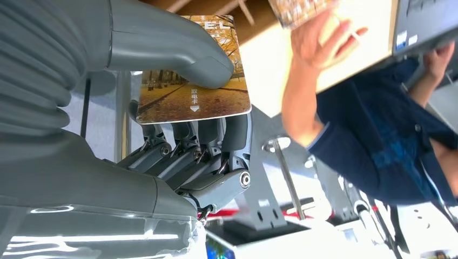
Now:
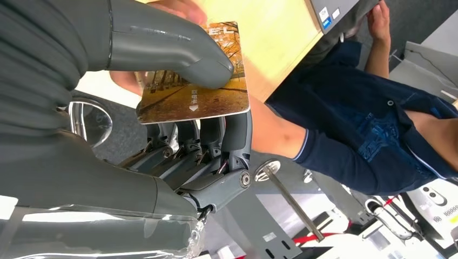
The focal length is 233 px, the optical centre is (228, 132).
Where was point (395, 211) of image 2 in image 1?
[377, 219]
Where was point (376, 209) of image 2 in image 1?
[362, 211]
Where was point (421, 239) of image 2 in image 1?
[390, 248]
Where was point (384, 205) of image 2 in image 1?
[370, 211]
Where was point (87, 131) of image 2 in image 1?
hidden
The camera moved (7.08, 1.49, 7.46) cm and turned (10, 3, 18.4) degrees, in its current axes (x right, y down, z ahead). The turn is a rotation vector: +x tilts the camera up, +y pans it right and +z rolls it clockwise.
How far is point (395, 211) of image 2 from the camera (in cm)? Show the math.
In image 1: (377, 219)
Lens distortion: small
Corrected for the turn = (377, 219) rotated by (-10, -3, -18.4) degrees = (396, 211)
Parallax in x = 396 - 395 = 1 px, too small to triangulate
Estimated depth ≈ 151.7 cm
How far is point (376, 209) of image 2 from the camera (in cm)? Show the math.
In image 1: (362, 211)
Lens distortion: small
Corrected for the turn = (362, 211) rotated by (-10, -3, -18.4) degrees = (379, 208)
Parallax in x = 379 - 376 = 3 px, too small to triangulate
Estimated depth ≈ 159.6 cm
